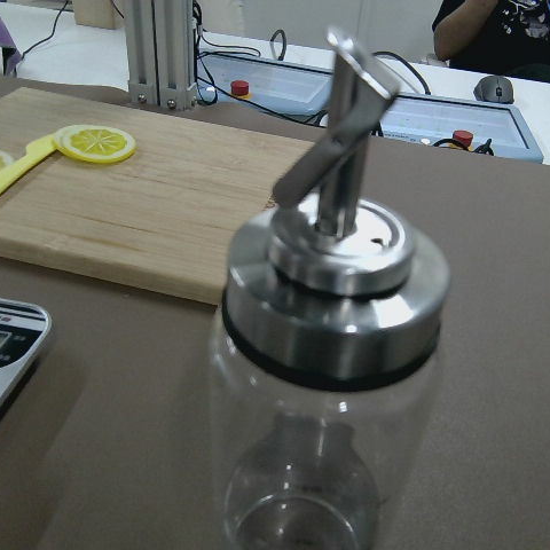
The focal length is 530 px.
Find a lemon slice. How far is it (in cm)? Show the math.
Position in the image: (83, 142)
Opposite edges: (55, 141), (135, 147)
Size in the image = √((135 - 55)² + (147 - 141)²) = 80 px
Actual size ≈ 6.5 cm
Distance = focal length × actual size / size in the image = 530 × 6.5 / 80 = 43.1 cm
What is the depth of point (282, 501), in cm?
13.3
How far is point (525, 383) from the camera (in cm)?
32.0
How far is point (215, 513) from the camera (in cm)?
23.9
